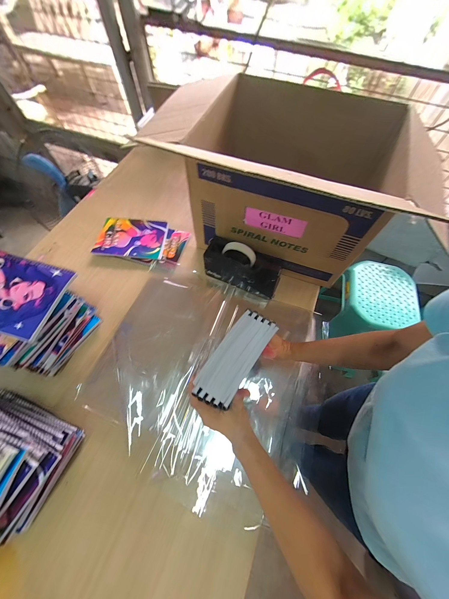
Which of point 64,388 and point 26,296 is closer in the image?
point 26,296

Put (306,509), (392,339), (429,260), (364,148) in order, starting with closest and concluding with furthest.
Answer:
(306,509) < (392,339) < (364,148) < (429,260)

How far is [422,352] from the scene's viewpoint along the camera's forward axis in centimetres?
24.8

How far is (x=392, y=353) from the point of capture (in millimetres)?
393

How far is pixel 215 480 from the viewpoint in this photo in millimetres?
433

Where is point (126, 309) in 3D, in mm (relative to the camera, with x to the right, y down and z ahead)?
(-259, 27, 586)

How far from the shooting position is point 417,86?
0.742 m

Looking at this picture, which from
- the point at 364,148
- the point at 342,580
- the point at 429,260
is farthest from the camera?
the point at 429,260

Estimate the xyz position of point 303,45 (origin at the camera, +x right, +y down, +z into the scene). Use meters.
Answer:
(0.270, -0.866, 0.756)

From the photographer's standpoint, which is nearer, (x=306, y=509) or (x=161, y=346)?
(x=306, y=509)

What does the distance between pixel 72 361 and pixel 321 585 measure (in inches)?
22.73

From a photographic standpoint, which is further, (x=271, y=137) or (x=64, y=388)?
(x=271, y=137)

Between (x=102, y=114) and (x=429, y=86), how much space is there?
1426 mm

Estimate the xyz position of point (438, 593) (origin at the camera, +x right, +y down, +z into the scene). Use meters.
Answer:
(0.147, 0.203, 0.153)

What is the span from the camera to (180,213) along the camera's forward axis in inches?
35.79

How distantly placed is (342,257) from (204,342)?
38.9 centimetres

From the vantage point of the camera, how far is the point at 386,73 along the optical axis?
72.2cm

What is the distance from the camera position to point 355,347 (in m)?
0.419

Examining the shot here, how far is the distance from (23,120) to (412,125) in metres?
2.106

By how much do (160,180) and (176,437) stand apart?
2.645 ft

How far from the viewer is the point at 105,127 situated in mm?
1205

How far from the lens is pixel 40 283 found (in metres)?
0.426

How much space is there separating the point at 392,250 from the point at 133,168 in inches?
48.53
